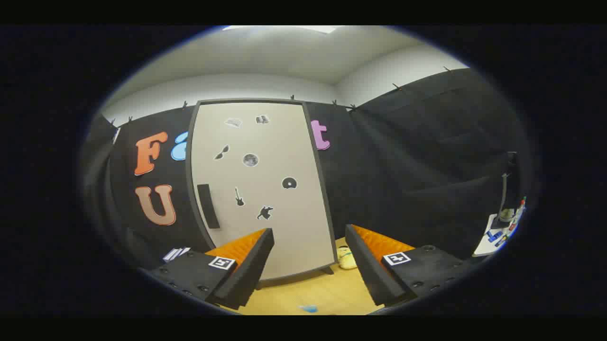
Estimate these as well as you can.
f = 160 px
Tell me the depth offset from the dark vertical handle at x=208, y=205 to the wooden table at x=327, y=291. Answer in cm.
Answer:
15.5 centimetres
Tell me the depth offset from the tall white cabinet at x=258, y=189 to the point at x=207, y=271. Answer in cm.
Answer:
-35.8 centimetres
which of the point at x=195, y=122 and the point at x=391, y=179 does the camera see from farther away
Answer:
The point at x=391, y=179
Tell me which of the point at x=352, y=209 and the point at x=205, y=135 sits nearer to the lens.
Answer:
The point at x=205, y=135
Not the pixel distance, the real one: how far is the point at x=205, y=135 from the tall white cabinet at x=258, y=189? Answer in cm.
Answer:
24.6 centimetres
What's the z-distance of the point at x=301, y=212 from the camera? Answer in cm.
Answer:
46.8 centimetres
